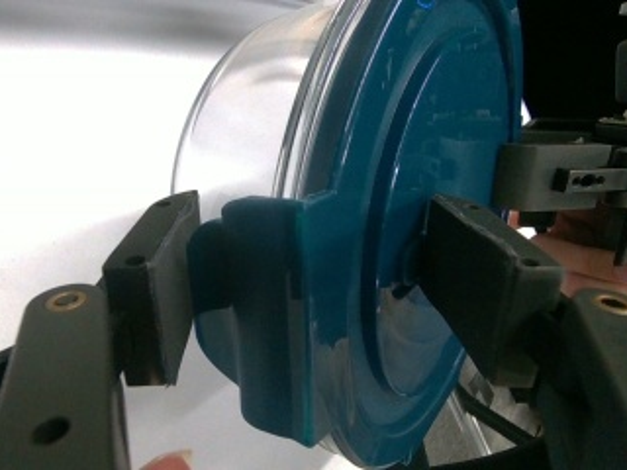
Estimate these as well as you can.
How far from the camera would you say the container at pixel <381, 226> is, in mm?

98 millimetres.

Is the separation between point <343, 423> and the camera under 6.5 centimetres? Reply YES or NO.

NO

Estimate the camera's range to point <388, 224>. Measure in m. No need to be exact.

0.11 metres or so.

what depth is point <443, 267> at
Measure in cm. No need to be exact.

Estimated at 11 centimetres.

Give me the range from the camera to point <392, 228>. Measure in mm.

Maybe 109 millimetres.

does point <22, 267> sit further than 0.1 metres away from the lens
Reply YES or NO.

YES

